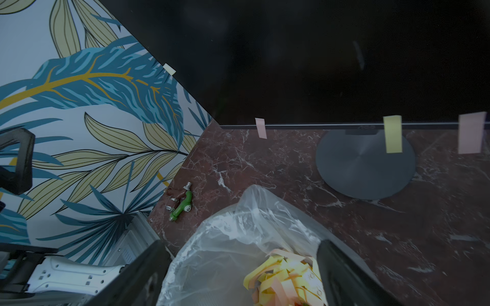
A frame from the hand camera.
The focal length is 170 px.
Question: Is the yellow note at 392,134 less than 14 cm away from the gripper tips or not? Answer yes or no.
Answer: no

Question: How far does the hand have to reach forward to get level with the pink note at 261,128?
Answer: about 30.6 cm

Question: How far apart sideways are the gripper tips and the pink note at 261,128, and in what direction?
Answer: right by 4.3 cm

